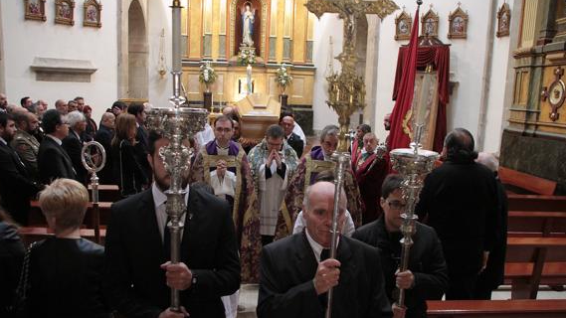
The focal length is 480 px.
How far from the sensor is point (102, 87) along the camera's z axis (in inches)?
476

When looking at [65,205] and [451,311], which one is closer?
[65,205]

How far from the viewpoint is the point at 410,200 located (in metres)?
1.89

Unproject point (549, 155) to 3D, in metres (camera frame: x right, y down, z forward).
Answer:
(3.90, -0.05, 6.89)

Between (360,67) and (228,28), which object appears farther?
(228,28)

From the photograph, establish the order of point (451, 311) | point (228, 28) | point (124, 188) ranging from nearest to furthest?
1. point (451, 311)
2. point (124, 188)
3. point (228, 28)

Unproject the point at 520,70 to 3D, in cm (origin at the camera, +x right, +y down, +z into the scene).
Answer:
(395, -148, 784)

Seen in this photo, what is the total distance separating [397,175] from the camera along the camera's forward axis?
2574 millimetres

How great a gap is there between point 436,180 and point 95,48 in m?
10.7

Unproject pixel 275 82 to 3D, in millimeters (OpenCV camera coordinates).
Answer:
(-317, -3064, 19207)

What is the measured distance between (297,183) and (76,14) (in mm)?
9160

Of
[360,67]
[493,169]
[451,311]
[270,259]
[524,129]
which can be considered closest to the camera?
[270,259]

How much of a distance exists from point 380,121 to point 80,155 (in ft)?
29.5

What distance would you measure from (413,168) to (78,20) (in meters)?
11.4

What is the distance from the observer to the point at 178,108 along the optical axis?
168 cm

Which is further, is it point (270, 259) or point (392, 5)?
point (392, 5)

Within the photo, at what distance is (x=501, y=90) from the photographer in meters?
9.33

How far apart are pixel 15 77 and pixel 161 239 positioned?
9.70 meters

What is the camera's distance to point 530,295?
4253 mm

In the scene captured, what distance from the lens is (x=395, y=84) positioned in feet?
34.5

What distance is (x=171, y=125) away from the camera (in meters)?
1.67

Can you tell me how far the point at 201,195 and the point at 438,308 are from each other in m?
1.58

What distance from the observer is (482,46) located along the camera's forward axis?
10081 mm
